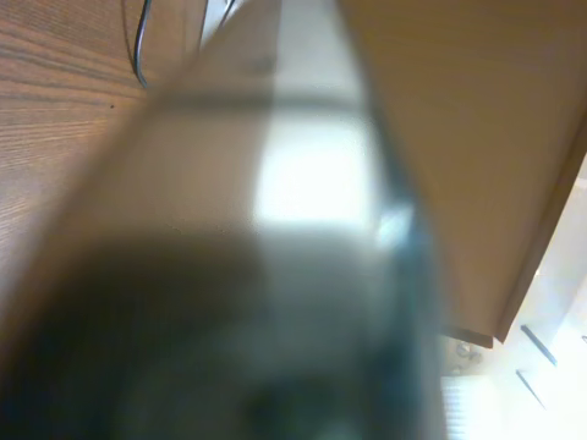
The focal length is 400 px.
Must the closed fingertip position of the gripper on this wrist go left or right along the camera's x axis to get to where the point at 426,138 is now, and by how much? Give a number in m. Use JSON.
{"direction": "right", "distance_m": 0.306}

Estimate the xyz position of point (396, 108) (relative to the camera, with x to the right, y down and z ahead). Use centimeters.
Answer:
(23.7, -25.6, 90.2)

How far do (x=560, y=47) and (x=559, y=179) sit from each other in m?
0.286

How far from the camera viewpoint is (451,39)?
0.850 meters

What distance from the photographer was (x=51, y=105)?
0.820 ft

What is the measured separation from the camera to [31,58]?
222 millimetres

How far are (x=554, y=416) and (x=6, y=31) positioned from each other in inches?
120.38

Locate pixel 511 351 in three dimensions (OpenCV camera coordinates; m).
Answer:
(1.546, 0.931, 2.745)

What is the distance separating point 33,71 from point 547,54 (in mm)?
960

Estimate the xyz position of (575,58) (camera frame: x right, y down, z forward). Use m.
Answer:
(0.606, -0.348, 0.828)

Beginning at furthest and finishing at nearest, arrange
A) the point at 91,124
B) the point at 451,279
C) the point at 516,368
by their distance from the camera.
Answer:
the point at 516,368 → the point at 451,279 → the point at 91,124

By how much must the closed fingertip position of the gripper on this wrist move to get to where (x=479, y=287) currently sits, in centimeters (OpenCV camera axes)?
(46.6, 13.6, 88.3)

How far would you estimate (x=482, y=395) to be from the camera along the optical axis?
9.350 ft

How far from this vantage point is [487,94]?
86.5cm

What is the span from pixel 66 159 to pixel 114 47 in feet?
0.312

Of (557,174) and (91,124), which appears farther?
(557,174)

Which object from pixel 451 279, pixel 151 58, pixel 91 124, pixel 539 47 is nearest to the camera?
pixel 91 124

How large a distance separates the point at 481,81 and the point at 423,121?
147 mm

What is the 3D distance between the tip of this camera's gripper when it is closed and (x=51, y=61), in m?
0.241

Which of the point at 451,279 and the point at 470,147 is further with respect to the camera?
the point at 451,279

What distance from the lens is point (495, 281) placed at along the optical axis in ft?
3.175

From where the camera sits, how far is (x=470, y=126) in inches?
34.90

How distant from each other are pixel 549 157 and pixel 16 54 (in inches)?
38.98

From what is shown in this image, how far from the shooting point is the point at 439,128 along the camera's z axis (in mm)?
898

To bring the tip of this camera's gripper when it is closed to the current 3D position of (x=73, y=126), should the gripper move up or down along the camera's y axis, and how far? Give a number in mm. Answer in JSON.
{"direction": "up", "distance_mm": 99}

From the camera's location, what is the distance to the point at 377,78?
2.930 feet

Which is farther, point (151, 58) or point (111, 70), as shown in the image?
point (151, 58)
